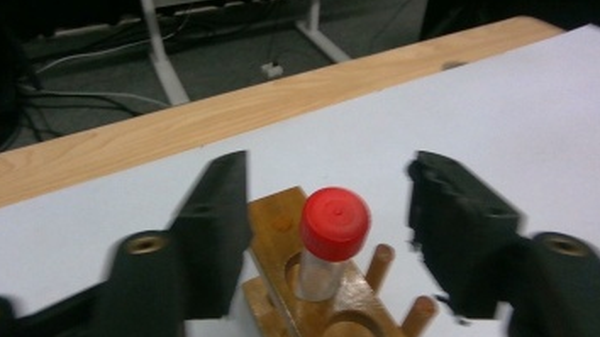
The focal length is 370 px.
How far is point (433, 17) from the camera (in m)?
1.460
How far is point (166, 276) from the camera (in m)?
0.062
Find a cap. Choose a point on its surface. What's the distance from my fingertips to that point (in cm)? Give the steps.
Where the fingertips would meet: pixel (327, 192), depth ≈ 11.4 cm
Cap: pixel (334, 214), depth ≈ 11.0 cm
Forward = object depth − fingertip depth = 11.0 − 11.4 = -0.4 cm
Right of the fingertips ≈ 0.2 cm
Down from the fingertips ≈ 0.6 cm
Distance = √(forward² + right² + down²) = √((-0.4)² + 0.2² + 0.6²) = 0.7 cm
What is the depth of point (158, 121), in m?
0.379
